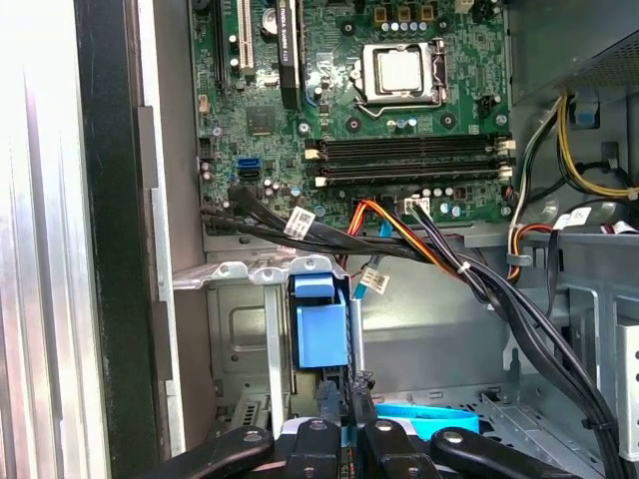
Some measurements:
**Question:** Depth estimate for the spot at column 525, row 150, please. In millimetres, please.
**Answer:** 320

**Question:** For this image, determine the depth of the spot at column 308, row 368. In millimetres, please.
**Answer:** 176

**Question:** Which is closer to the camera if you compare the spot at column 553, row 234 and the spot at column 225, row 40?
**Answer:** spot at column 553, row 234

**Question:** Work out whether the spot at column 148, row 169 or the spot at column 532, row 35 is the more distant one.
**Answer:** spot at column 532, row 35

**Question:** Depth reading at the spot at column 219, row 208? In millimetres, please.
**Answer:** 306

